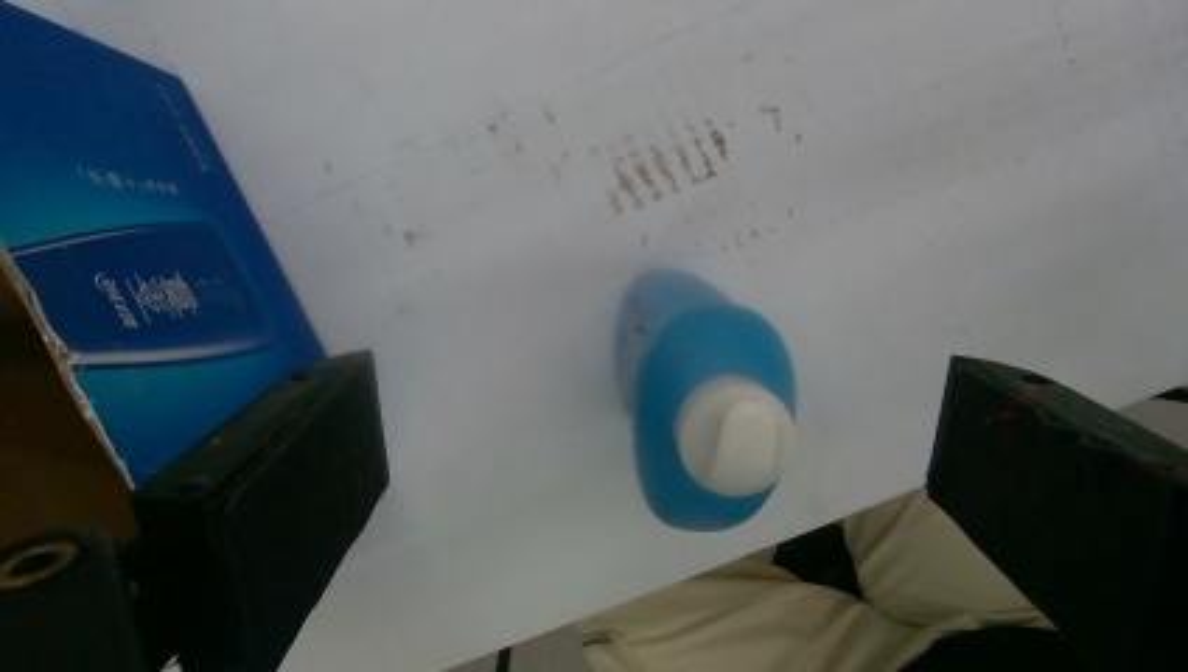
closest to cam between the white cap at column 735, row 427 and the box at column 155, row 323? -> The white cap.
Judging by the image, how wide do you think the white cap at column 735, row 427 is? -> 3.0 cm.
what depth is the bottle at column 704, row 362 at -> 18.3 cm.
